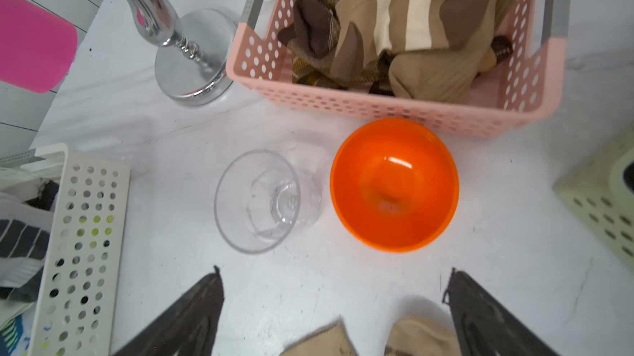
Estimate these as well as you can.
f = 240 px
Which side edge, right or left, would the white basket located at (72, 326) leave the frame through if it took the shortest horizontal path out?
left

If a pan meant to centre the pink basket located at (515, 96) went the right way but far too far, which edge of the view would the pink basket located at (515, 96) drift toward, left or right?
left

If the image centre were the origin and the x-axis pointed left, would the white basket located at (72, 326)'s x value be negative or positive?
positive

